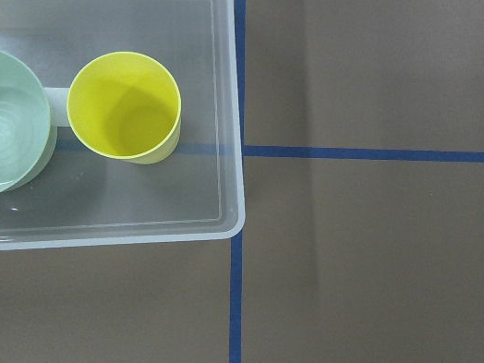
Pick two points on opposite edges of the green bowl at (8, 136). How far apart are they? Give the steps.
Physical size ≈ 9.9 cm
Opposite edges: (19, 59), (19, 187)
Size in pixels = 187 − 59 = 128 px
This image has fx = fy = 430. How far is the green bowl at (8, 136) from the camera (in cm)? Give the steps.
Distance from the camera = focal length × physical size / size in pixels = 430 × 9.9 / 128 = 33.3 cm
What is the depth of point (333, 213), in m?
0.390
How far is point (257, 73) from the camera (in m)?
0.399
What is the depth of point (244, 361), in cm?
36.5
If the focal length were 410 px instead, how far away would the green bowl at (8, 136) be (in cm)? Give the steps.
Distance from the camera = focal length × physical size / size in pixels = 410 × 9.9 / 128 = 31.7 cm
